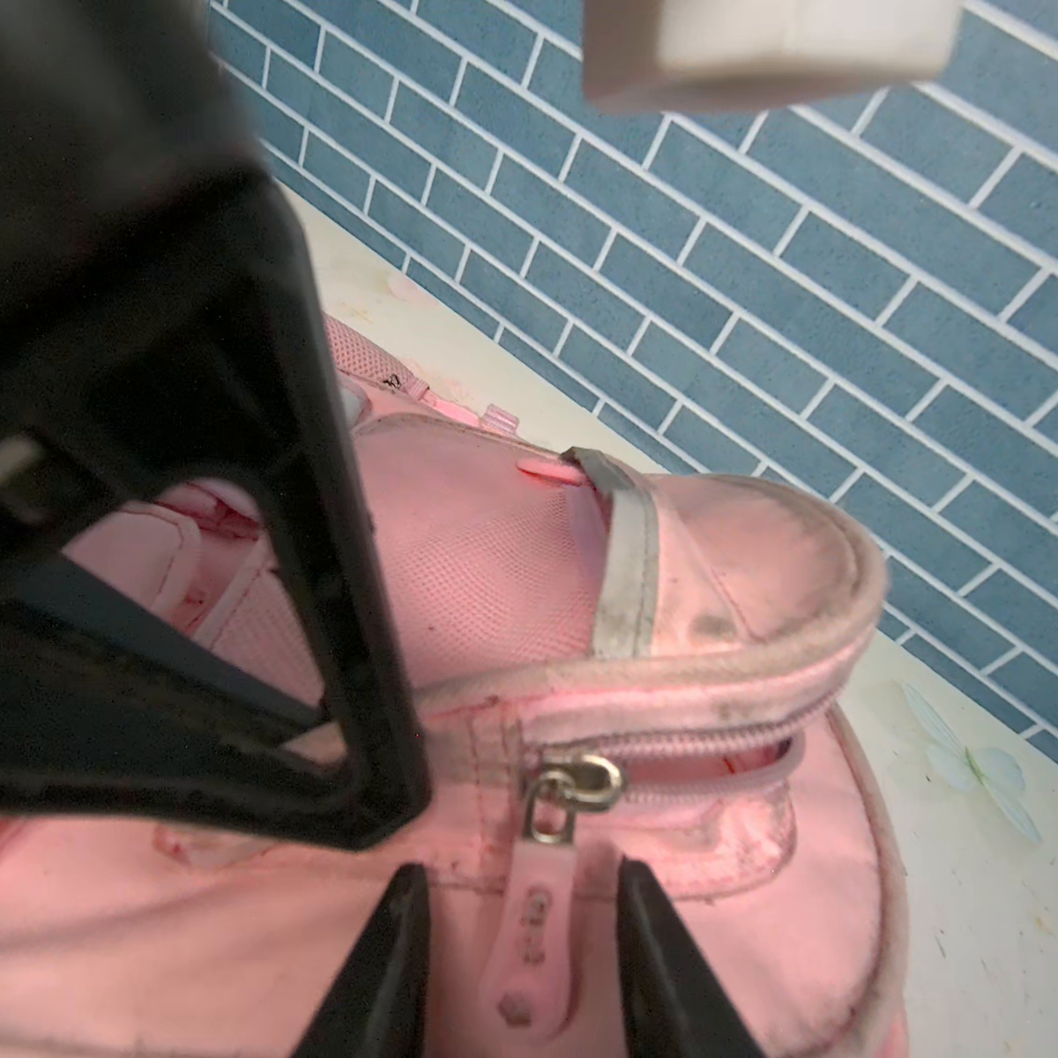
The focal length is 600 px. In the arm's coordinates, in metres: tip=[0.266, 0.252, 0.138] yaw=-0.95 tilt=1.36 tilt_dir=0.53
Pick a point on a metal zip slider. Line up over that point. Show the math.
Metal zip slider: at (577, 778)
Spot straight below the gripper: (507, 894)
Error right in the picture ≈ 0.002 m
Error up in the picture ≈ 0.008 m
Picture right, in the arm's axes = (cos(yaw), sin(yaw)) = (cos(-0.95), sin(-0.95)) = (0.582, -0.813)
Picture up, in the arm's axes = (-sin(yaw), cos(yaw)) = (0.813, 0.582)
Move = error right × picture right + error up × picture up = 0.002 × (0.582, -0.813) + 0.008 × (0.813, 0.582) = (0.008, 0.003) m
New position = tip + move = (0.266, 0.252) + (0.008, 0.003) = (0.274, 0.255) m
Distance to move = √(0.008² + 0.003²) = 0.009 m
Lined up before moving (within 0.02 m)? 0.009 < 0.02, so yes
